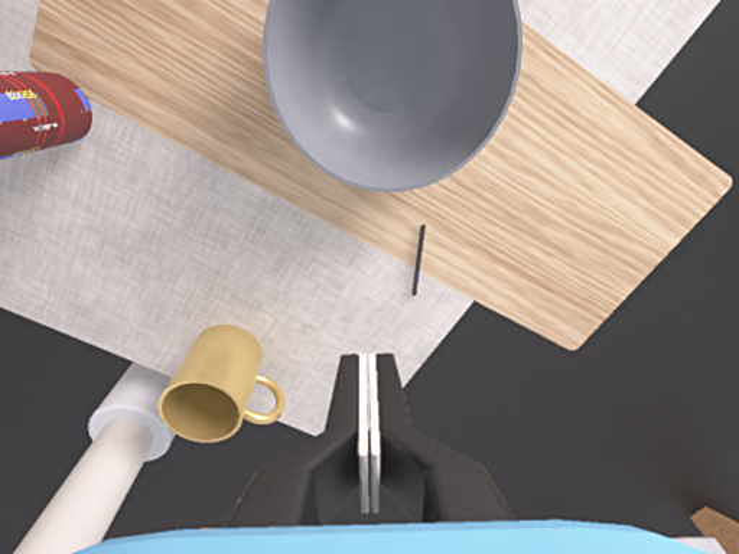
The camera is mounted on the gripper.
The camera is separated from the bowl near (x=391, y=84) by 333 mm.
The range offset of the spot at (x=172, y=446) beyond the mug near (x=227, y=370) is 1246 mm.
Seen from the camera, the spot at (x=3, y=544) lies at a depth of 1866 mm.
The actual distance between the spot at (x=172, y=446) and the mug near (x=227, y=370) is close to 1515 mm.
The distance from the spot at (x=44, y=530) to the bowl near (x=391, y=84) is 464 mm.
